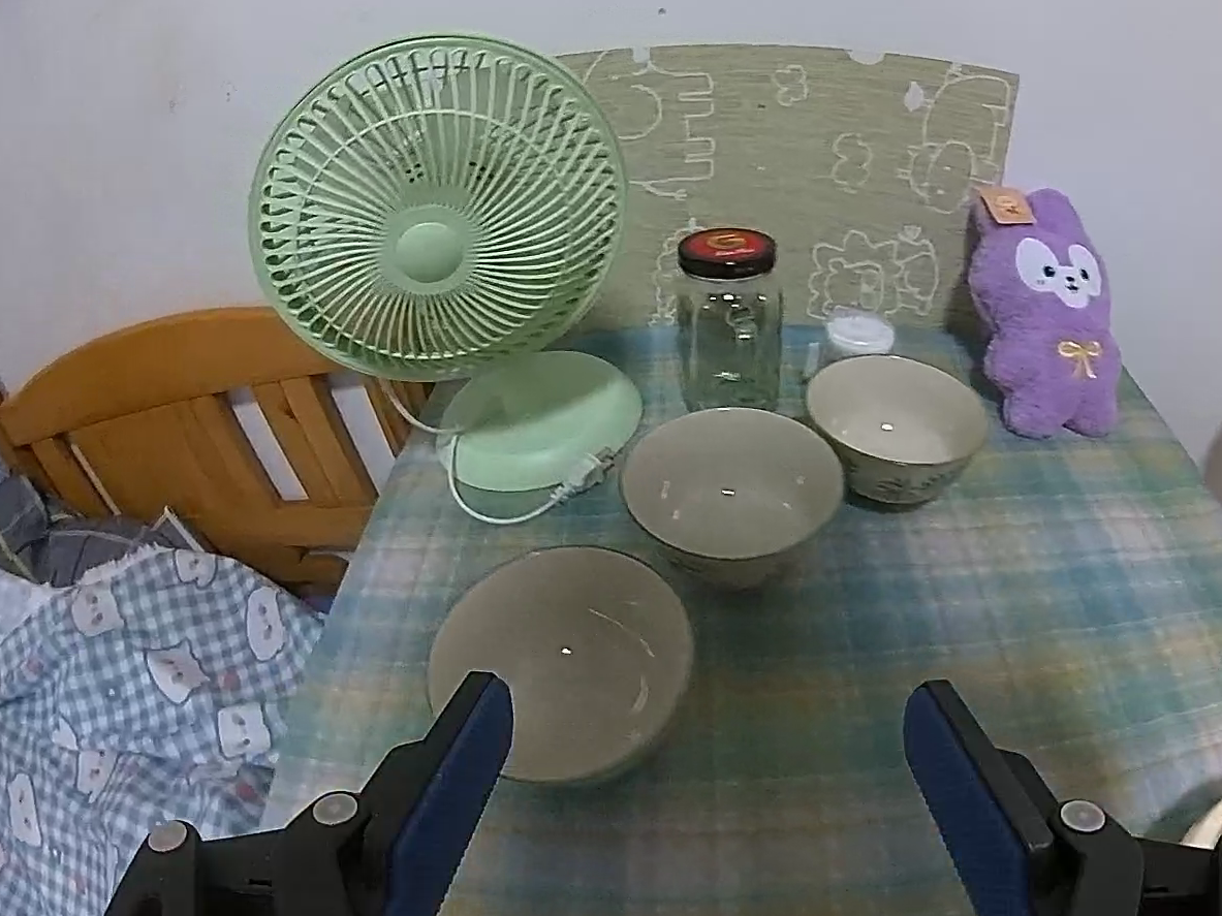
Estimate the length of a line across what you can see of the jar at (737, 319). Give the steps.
Physical span ≈ 7.7 cm
Endpoints: (677, 319), (782, 319)
Span in pixels = 782 - 677 = 105 px
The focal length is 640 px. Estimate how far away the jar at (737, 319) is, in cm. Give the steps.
Distance from the camera = focal length × physical span / span in pixels = 640 × 7.7 / 105 = 46.9 cm
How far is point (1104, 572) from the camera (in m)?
0.38
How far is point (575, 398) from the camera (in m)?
0.51
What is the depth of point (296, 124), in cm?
22.3
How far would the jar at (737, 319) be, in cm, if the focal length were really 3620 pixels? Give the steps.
Distance from the camera = focal length × physical span / span in pixels = 3620 × 7.7 / 105 = 265.5 cm
